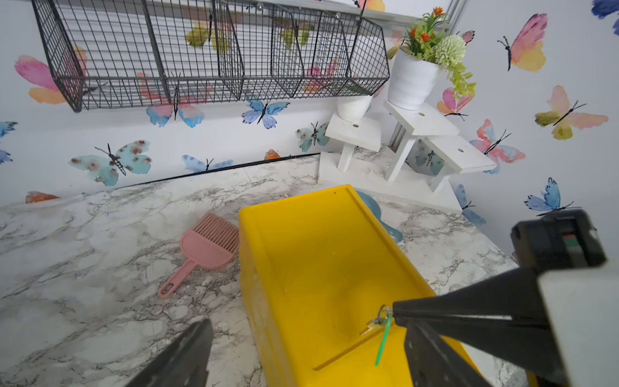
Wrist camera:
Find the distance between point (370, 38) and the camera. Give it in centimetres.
That's 63 centimetres.
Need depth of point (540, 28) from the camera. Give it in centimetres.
Point (540, 28) sits about 58 centimetres away.
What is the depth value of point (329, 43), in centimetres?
Around 60 centimetres.
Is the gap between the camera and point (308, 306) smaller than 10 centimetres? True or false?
false
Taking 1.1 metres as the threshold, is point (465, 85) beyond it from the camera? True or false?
false
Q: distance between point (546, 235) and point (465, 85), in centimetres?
Close to 56 centimetres.
